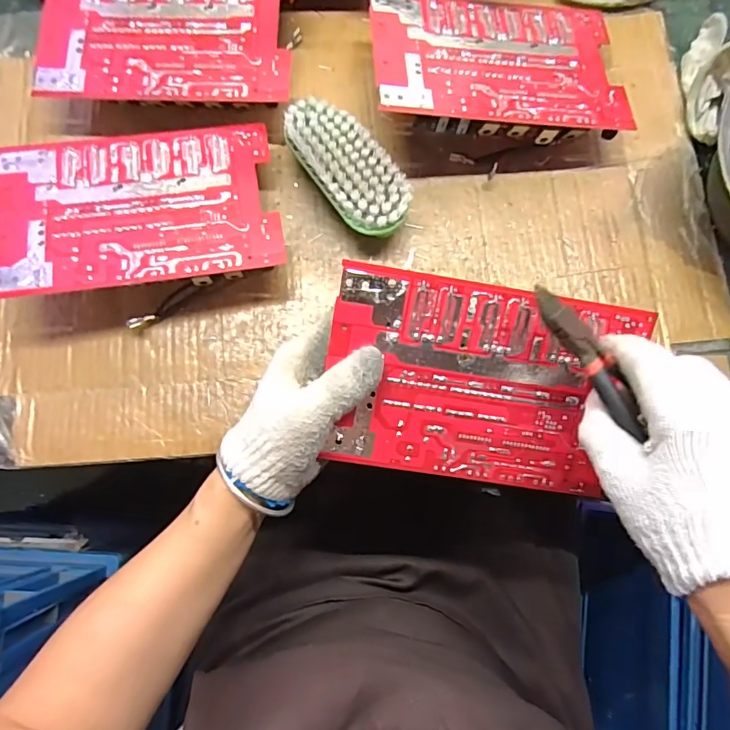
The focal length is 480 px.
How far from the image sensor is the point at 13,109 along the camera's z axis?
1.354 ft

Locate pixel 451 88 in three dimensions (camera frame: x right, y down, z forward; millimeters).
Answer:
(63, -201, 364)

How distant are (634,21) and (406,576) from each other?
542 millimetres

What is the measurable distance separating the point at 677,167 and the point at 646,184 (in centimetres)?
2.9

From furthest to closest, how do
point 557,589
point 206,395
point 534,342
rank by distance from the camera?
point 557,589 → point 206,395 → point 534,342

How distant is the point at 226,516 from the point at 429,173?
31.1 cm

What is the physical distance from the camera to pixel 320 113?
37.7cm

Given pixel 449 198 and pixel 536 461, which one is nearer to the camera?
pixel 536 461

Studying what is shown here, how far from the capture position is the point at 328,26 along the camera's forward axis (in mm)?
443

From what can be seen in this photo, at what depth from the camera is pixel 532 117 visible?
368mm

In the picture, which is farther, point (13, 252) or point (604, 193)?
point (604, 193)

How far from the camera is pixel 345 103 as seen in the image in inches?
16.66

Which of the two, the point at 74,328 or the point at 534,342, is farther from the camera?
the point at 74,328

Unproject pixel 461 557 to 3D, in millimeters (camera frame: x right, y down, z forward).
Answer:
(106, 213, 524)

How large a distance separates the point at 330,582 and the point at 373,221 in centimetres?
32.6

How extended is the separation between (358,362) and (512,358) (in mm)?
100

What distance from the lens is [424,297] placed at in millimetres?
298

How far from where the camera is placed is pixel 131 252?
0.337 m

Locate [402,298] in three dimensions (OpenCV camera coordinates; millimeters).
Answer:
(23, -40, 297)

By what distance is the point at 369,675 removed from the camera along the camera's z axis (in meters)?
0.226

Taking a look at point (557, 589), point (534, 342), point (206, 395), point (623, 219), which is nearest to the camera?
point (534, 342)

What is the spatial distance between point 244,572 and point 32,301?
29.5 cm

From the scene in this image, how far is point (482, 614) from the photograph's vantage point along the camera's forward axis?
1.480ft
